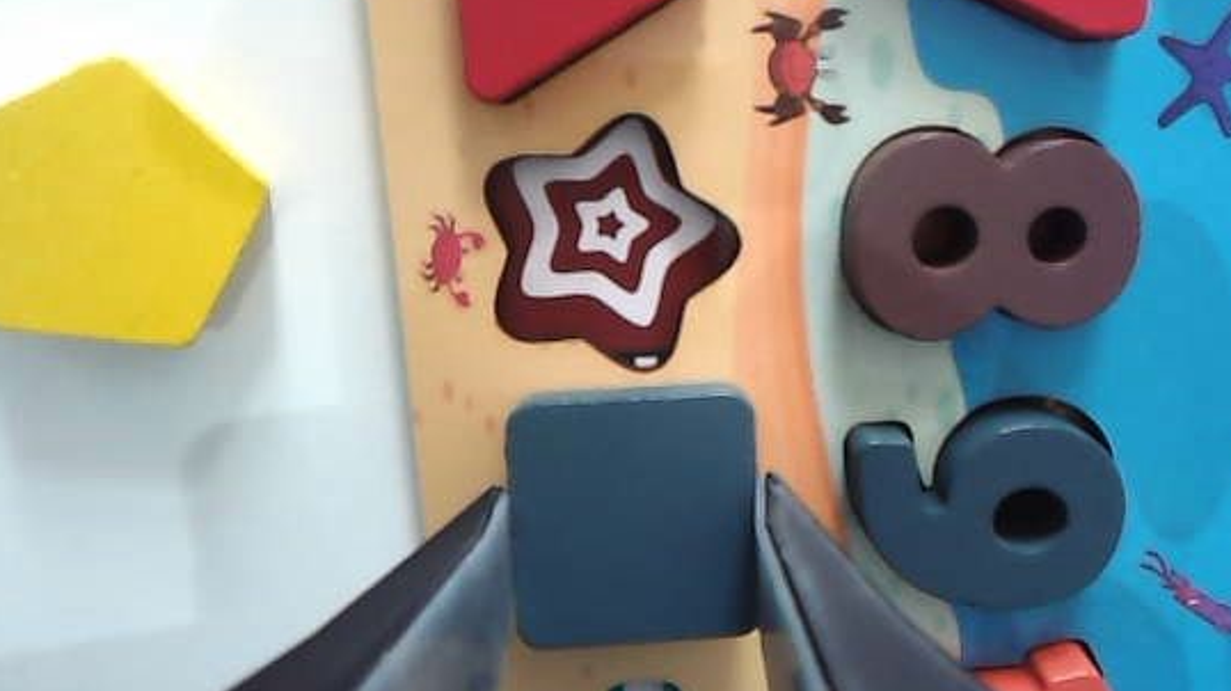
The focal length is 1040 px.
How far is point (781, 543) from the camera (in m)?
0.115
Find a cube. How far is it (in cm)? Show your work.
Position in the image: (632, 511)
Edges: (627, 389), (640, 642)
Apparent size = √((640 - 627)² + (642 - 389)²) = 253 px
Physical size ≈ 3.3 cm
Distance from the camera = focal length × physical size / apparent size = 1040 × 3.3 / 253 = 13.6 cm
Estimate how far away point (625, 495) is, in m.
0.134
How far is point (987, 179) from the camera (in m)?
0.135
